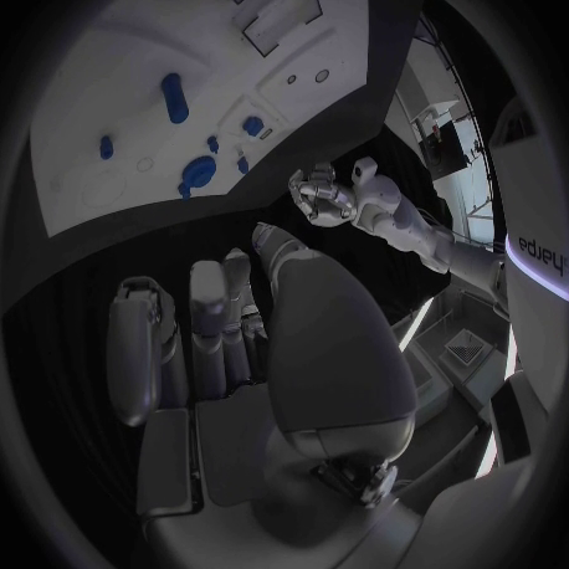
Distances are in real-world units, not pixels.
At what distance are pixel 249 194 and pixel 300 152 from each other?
199mm

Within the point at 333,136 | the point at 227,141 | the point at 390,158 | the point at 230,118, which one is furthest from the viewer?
the point at 390,158

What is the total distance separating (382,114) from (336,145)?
0.177 m

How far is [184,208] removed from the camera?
33.3cm

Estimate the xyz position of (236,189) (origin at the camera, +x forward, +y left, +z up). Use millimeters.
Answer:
(425, 133, 212)

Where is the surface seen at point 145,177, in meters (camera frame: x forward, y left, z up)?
(0.166, 0.192, 0.120)

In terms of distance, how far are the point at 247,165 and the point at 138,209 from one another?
0.222 m

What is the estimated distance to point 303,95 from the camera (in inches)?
7.62

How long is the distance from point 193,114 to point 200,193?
20.4cm

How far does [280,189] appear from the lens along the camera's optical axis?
0.650 m

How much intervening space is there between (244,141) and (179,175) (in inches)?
4.67

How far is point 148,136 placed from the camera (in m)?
0.112

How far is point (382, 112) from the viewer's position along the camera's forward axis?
34.1 centimetres

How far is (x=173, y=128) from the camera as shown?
131 millimetres

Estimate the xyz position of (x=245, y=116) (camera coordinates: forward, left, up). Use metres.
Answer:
(0.188, 0.055, 0.192)

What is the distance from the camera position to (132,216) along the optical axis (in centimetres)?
21.6

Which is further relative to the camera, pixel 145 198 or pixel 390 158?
pixel 390 158

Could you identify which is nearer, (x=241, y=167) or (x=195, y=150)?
(x=195, y=150)

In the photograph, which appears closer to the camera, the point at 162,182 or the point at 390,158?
the point at 162,182

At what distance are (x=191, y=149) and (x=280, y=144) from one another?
20.6cm

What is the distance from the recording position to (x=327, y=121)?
308 millimetres

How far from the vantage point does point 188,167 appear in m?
0.213

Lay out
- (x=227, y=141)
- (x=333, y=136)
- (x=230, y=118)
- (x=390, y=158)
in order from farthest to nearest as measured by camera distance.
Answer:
(x=390, y=158), (x=333, y=136), (x=227, y=141), (x=230, y=118)
